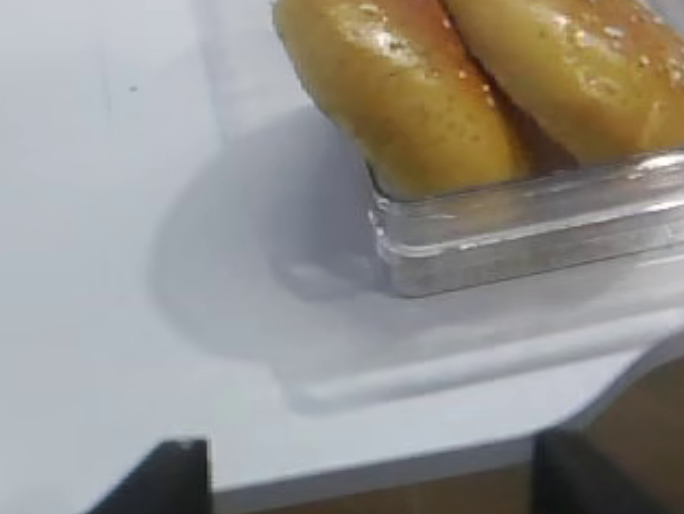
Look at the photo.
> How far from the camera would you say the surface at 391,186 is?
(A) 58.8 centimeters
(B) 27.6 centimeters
(B) 27.6 centimeters
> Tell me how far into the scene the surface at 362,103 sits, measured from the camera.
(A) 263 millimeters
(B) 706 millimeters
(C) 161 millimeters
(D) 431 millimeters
(A) 263 millimeters
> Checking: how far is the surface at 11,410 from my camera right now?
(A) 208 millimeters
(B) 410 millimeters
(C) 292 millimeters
(C) 292 millimeters
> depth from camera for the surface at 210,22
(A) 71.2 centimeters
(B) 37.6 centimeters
(B) 37.6 centimeters
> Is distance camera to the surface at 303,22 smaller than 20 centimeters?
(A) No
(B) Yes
(A) No
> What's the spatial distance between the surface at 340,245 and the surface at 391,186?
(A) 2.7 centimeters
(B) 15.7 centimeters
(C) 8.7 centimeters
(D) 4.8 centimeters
(D) 4.8 centimeters
